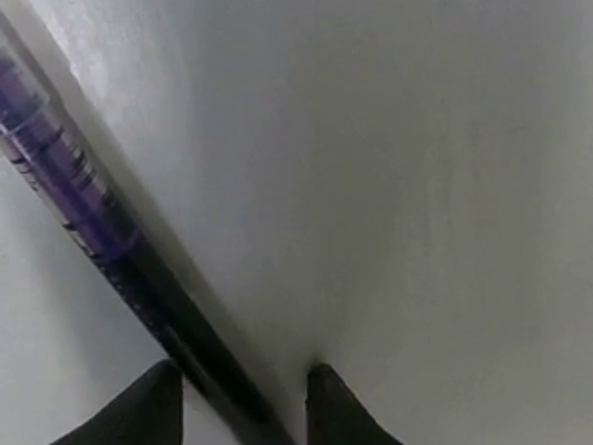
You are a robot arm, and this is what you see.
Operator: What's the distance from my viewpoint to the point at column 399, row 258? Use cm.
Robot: 12.8 centimeters
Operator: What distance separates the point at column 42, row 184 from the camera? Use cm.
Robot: 11.9 centimeters
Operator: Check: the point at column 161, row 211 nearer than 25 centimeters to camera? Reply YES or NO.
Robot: YES
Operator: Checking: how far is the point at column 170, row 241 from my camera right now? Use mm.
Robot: 127 millimeters
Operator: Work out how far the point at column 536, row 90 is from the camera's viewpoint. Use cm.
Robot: 10.9 centimeters
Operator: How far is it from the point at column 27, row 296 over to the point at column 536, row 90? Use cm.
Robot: 9.3 centimeters
